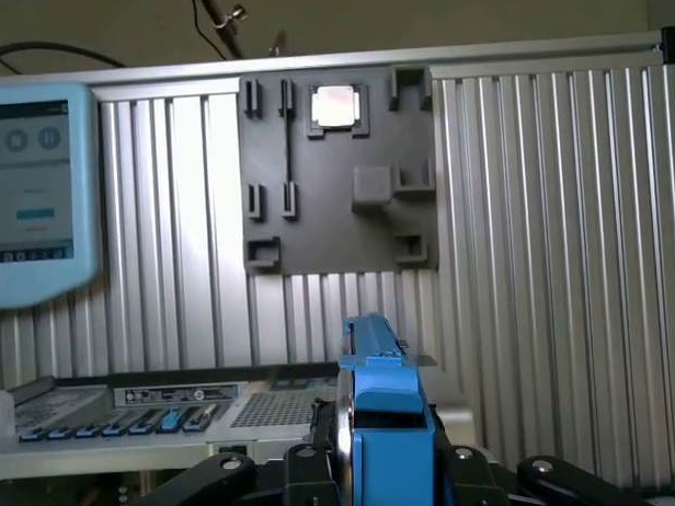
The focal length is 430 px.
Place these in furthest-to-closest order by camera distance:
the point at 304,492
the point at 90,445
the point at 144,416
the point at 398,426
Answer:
the point at 144,416 → the point at 90,445 → the point at 398,426 → the point at 304,492

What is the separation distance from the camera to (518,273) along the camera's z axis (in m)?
0.462

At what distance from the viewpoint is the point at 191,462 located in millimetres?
295

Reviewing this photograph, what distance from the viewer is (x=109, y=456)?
0.966 ft

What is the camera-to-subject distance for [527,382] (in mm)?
460

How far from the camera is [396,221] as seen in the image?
460 mm

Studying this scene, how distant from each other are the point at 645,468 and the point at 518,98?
0.421 m

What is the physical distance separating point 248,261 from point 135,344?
0.538 ft

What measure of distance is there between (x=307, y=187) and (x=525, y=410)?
0.335 m

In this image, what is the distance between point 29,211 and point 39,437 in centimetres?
23.6

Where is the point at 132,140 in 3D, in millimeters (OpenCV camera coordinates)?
(-226, -123, 472)

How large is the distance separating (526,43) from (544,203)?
0.176 meters

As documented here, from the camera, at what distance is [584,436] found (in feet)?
1.502

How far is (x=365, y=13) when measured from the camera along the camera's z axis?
133.7 centimetres

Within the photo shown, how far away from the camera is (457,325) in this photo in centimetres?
46.4

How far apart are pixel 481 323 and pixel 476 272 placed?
56 millimetres

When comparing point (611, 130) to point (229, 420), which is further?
point (611, 130)

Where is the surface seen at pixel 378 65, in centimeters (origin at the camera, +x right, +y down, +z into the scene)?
(4.5, -20.5, 47.0)

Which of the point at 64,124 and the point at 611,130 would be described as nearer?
the point at 64,124

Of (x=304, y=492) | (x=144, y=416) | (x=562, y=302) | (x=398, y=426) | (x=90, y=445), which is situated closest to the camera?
(x=304, y=492)

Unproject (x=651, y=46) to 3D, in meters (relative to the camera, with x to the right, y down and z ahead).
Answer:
(0.346, -0.227, 0.469)

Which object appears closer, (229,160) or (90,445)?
(90,445)

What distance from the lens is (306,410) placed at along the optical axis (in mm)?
345
